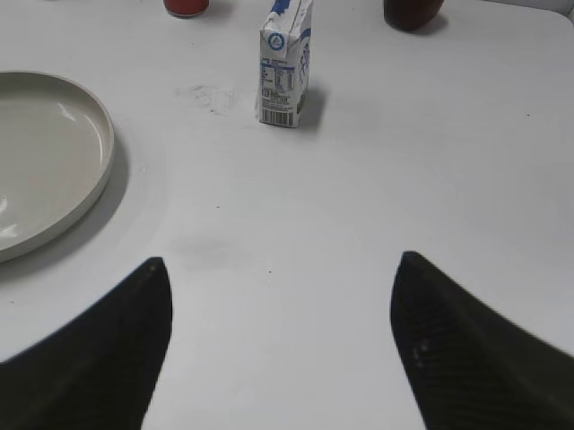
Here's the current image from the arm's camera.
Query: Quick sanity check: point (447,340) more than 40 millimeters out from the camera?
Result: Yes.
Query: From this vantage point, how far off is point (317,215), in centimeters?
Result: 35.9 centimeters.
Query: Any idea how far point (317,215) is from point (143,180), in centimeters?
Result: 15.0 centimeters.
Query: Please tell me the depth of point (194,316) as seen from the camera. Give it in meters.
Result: 0.300 meters.
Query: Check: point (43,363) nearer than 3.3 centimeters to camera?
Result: No.
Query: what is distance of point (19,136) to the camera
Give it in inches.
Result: 15.0 inches.
